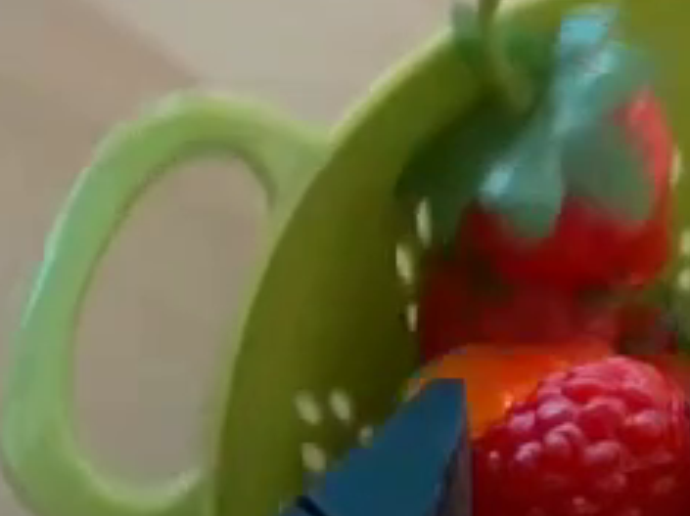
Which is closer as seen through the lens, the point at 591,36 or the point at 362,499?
the point at 362,499

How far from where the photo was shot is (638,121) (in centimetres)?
12.0

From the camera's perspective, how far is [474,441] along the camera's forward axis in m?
0.103

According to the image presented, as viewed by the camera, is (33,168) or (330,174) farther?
(33,168)

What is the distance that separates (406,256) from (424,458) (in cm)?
5.8

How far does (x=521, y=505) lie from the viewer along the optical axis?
0.318 feet

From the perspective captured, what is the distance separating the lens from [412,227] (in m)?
0.137

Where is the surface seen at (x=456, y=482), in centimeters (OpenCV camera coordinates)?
(1.1, 2.1, 8.9)

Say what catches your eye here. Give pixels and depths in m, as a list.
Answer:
- red raspberry (585, 464): 0.095 m
- strawberry (559, 186): 0.119 m

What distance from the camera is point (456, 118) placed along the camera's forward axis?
0.129m

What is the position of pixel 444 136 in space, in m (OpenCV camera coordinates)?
(0.014, -0.017, 0.130)

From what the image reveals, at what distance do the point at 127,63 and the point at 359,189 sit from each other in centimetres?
9.3

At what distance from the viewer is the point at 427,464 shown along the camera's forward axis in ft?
0.270

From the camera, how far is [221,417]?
4.32 inches

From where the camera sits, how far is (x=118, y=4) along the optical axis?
20.4 centimetres

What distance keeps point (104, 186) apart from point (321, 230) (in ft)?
0.086
